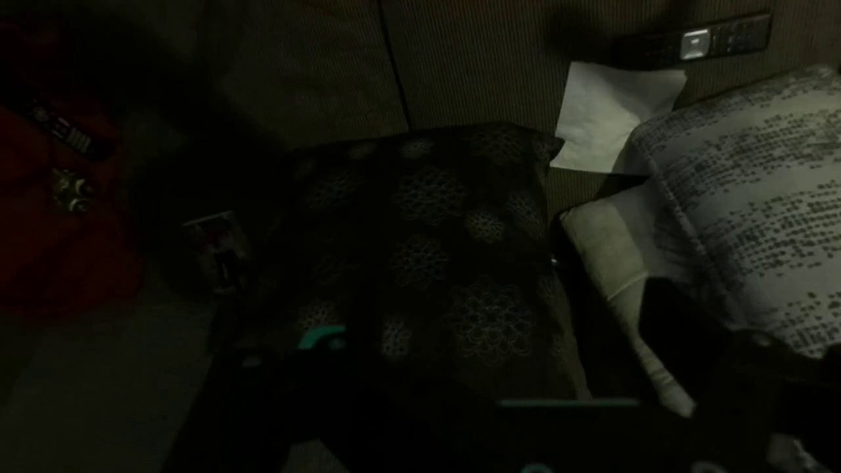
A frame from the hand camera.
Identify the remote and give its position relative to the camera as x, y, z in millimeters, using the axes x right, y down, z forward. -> 402, -268, 637
